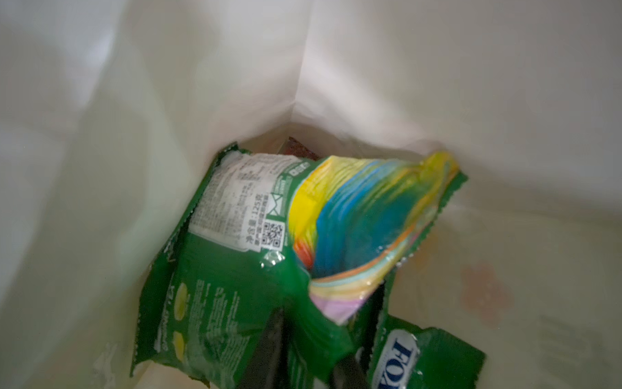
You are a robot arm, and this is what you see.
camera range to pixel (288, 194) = 0.11 m
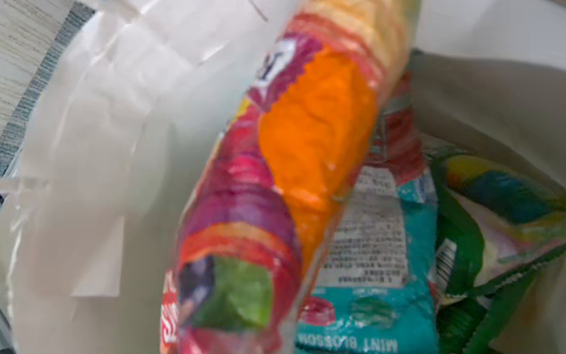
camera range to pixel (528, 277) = 0.24 m
